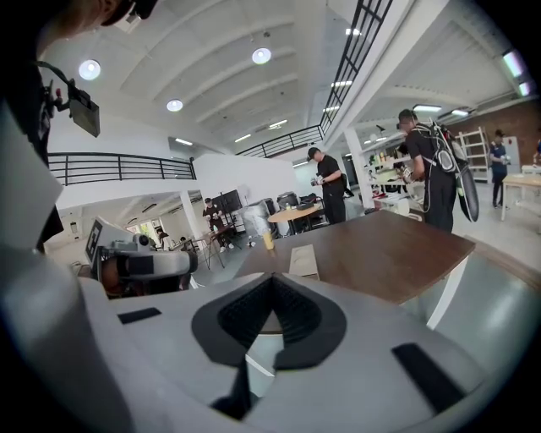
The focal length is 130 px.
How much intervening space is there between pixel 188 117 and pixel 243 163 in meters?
4.181

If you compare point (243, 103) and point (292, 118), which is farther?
point (292, 118)

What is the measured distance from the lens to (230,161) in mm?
4534

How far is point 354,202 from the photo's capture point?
4.630 meters

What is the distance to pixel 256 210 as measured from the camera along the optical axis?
3.110 m

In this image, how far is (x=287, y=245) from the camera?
916 mm

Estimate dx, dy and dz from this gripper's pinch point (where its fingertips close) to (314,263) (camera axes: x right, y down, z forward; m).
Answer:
(0.185, 0.163, 0.399)

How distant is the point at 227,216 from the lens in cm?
487.6

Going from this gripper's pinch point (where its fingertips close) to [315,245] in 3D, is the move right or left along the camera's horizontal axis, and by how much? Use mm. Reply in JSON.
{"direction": "right", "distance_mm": 288}

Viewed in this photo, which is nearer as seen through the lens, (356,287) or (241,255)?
(356,287)

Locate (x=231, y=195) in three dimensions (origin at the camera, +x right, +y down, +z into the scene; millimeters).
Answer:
(-1516, -624, 4586)

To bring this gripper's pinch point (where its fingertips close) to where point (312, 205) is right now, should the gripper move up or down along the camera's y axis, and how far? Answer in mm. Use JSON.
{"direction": "up", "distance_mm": 168}

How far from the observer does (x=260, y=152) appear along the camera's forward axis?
614.6cm

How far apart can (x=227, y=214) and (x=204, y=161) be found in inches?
95.58

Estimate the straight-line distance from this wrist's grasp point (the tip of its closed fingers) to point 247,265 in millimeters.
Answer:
767

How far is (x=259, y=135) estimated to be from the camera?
8.123 meters

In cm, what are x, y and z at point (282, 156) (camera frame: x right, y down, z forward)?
(49.5, -257.9, 561.6)

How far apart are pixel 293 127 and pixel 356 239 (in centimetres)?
948.2

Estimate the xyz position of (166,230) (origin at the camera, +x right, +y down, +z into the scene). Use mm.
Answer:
(-7246, 1236, 7305)

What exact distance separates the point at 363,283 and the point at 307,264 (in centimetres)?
23.5

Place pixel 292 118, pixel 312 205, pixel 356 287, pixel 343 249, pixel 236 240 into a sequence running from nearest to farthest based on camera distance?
pixel 356 287 → pixel 343 249 → pixel 312 205 → pixel 236 240 → pixel 292 118

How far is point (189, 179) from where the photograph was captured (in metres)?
4.602

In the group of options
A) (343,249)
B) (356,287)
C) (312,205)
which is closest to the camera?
(356,287)

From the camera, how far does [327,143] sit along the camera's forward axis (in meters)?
4.823

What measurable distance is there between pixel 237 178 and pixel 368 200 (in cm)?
430.8

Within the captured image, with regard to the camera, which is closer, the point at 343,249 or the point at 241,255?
the point at 343,249

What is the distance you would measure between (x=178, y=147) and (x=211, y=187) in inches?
148.76
